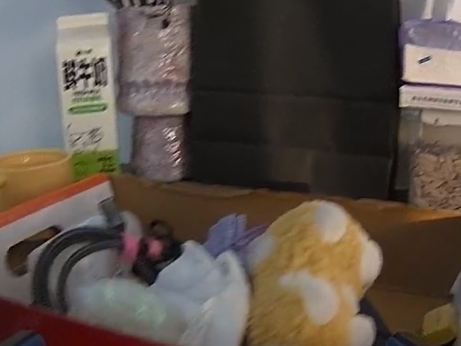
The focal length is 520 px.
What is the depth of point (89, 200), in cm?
44.7
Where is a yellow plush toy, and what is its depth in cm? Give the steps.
Location: (313, 263)
Opposite edges: (253, 282), (365, 290)
Size in pixels = √((365 − 253)² + (290 − 282)²) = 112 px
True size ≈ 5.8 cm
Depth = focal length × true size / size in pixels = 520 × 5.8 / 112 = 26.9 cm
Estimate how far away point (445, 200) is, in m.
0.557
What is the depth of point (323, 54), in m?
0.580
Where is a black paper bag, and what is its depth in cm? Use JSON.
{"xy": [294, 19], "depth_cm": 58.7}
